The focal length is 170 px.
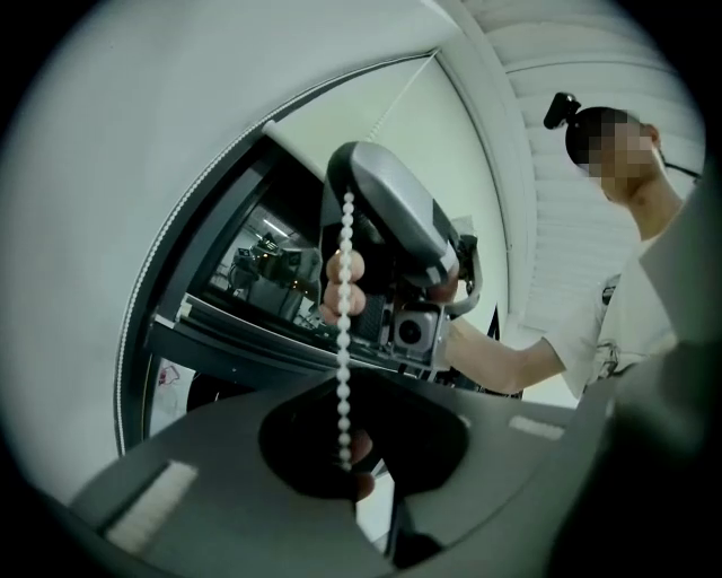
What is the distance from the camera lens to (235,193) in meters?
0.189

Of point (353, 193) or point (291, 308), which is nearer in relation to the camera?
point (353, 193)

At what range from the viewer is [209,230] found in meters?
0.178

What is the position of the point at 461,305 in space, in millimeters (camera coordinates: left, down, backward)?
(-77, 14, -117)

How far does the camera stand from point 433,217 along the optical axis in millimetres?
86

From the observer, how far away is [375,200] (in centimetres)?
7.2

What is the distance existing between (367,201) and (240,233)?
0.800ft

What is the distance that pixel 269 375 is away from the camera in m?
0.266

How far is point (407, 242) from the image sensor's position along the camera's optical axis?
0.088 metres

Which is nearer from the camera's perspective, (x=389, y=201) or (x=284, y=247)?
(x=389, y=201)

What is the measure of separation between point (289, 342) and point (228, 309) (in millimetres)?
119

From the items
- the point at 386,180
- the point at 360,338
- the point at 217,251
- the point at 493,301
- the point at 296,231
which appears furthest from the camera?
the point at 493,301

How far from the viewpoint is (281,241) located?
0.267 m

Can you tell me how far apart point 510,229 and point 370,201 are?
1724mm

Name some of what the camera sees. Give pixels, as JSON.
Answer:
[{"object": "chain", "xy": [345, 339]}]

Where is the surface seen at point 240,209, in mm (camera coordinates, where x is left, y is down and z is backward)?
(174, -114, -206)

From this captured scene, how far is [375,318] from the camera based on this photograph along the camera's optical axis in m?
0.136
